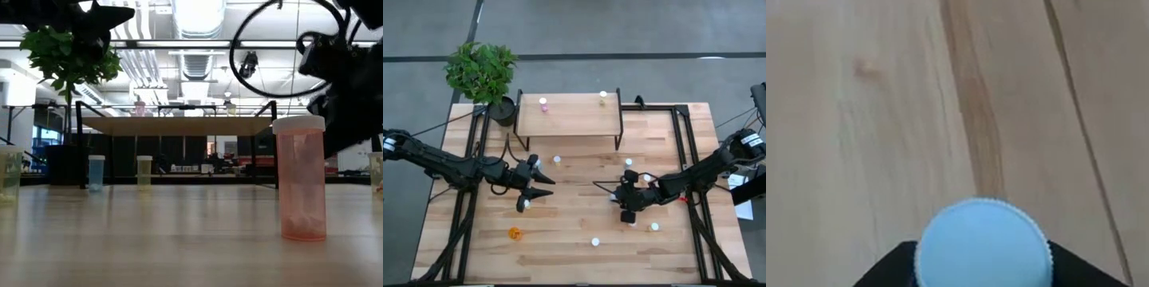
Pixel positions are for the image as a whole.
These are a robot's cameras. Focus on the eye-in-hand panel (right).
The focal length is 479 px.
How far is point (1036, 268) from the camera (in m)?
0.089
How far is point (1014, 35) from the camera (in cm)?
19.0
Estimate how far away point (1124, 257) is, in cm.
16.0
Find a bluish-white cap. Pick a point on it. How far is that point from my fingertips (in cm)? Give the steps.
Where the fingertips would meet: pixel (987, 268), depth ≈ 10.9 cm
Bluish-white cap: pixel (984, 261), depth ≈ 8.8 cm
Forward = object depth − fingertip depth = 8.8 − 10.9 = -2.1 cm
Right of the fingertips ≈ -0.3 cm
Down from the fingertips ≈ -0.5 cm
Straight-line distance = √(forward² + right² + down²) = √((-2.1)² + (-0.3)² + (-0.5)²) = 2.2 cm
